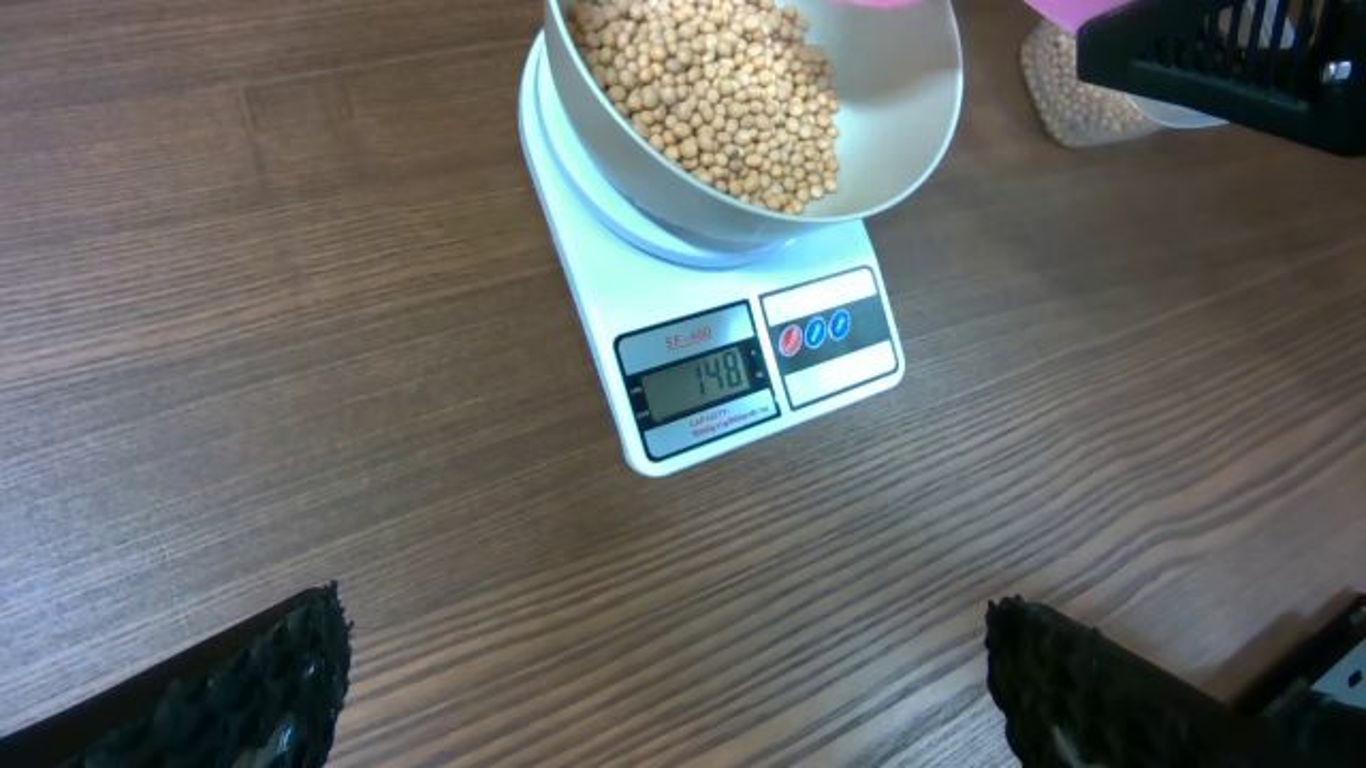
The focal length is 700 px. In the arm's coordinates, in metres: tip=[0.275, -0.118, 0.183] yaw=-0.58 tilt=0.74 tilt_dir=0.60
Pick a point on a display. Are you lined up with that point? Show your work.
Display: pixel (705, 380)
Going straight down, the gripper lands at: (521, 567)
Error right in the image ≈ 0.072 m
Error up in the image ≈ 0.080 m
Image right, in the arm's axes = (cos(yaw), sin(yaw)) = (cos(-0.58), sin(-0.58)) = (0.836, -0.548)
Image up, in the arm's axes = (-sin(yaw), cos(yaw)) = (0.548, 0.836)
Move = error right × image right + error up × image up = 0.072 × (0.836, -0.548) + 0.080 × (0.548, 0.836) = (0.104, 0.027) m
New position = tip + move = (0.275, -0.118) + (0.104, 0.027) = (0.379, -0.091) m
Distance to move = √(0.104² + 0.027²) = 0.107 m
Lined up (within 0.02 m)? 0.107 ≥ 0.02, so no
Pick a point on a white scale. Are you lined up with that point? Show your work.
White scale: pixel (748, 348)
Going straight down, the gripper lands at: (521, 567)
Error right in the image ≈ 0.093 m
Error up in the image ≈ 0.096 m
Image right, in the arm's axes = (cos(yaw), sin(yaw)) = (cos(-0.58), sin(-0.58)) = (0.836, -0.548)
Image up, in the arm's axes = (-sin(yaw), cos(yaw)) = (0.548, 0.836)
Move = error right × image right + error up × image up = 0.093 × (0.836, -0.548) + 0.096 × (0.548, 0.836) = (0.130, 0.029) m
New position = tip + move = (0.275, -0.118) + (0.130, 0.029) = (0.405, -0.089) m
Distance to move = √(0.130² + 0.029²) = 0.133 m
Lined up (within 0.02 m)? 0.133 ≥ 0.02, so no
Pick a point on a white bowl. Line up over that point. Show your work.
White bowl: pixel (893, 50)
Going straight down, the gripper lands at: (521, 567)
Error right in the image ≈ 0.136 m
Error up in the image ≈ 0.219 m
Image right, in the arm's axes = (cos(yaw), sin(yaw)) = (cos(-0.58), sin(-0.58)) = (0.836, -0.548)
Image up, in the arm's axes = (-sin(yaw), cos(yaw)) = (0.548, 0.836)
Move = error right × image right + error up × image up = 0.136 × (0.836, -0.548) + 0.219 × (0.548, 0.836) = (0.234, 0.109) m
New position = tip + move = (0.275, -0.118) + (0.234, 0.109) = (0.509, -0.009) m
Distance to move = √(0.234² + 0.109²) = 0.258 m
Lined up already (within 0.02 m)? 0.258 ≥ 0.02, so no
